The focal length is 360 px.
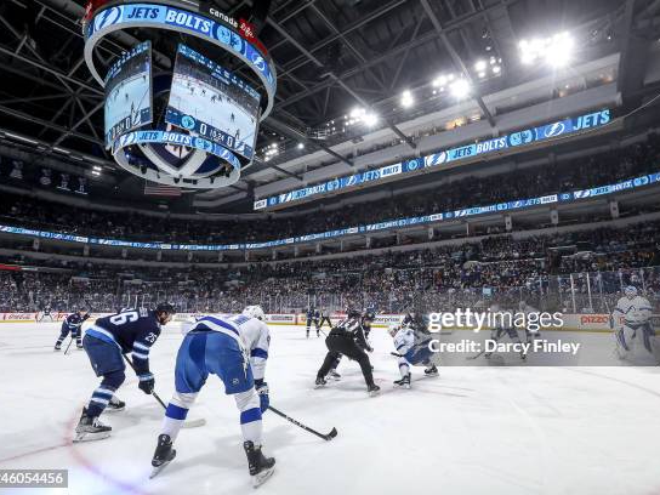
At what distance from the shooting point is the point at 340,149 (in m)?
25.6

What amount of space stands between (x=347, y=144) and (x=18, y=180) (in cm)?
2874

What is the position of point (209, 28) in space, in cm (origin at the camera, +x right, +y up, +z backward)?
(-318, 580, -959)

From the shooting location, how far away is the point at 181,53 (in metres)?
10.7

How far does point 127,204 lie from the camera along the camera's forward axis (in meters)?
38.9

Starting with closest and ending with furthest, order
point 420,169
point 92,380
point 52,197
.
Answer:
point 92,380
point 420,169
point 52,197

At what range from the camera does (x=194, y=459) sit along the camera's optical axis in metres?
3.25

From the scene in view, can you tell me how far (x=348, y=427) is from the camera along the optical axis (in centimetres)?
399

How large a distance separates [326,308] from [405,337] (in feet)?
45.2

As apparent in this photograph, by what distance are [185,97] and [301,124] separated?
11.4 m

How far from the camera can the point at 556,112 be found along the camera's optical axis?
1868 cm

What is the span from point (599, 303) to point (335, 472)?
12.9 m

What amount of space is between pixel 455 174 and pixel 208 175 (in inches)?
886

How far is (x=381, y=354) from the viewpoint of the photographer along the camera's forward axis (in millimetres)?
10024

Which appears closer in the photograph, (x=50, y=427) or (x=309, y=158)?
(x=50, y=427)

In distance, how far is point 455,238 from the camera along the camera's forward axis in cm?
2730

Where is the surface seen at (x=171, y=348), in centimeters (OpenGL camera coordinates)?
(-523, -337, -1209)

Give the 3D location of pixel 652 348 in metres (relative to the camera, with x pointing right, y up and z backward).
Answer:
(7.91, -2.49, -8.34)

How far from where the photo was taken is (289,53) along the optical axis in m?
17.4

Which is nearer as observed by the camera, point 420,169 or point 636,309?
point 636,309

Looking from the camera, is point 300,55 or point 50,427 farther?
point 300,55

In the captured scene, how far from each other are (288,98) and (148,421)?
16844mm

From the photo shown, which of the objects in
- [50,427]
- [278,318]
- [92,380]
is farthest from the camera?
[278,318]
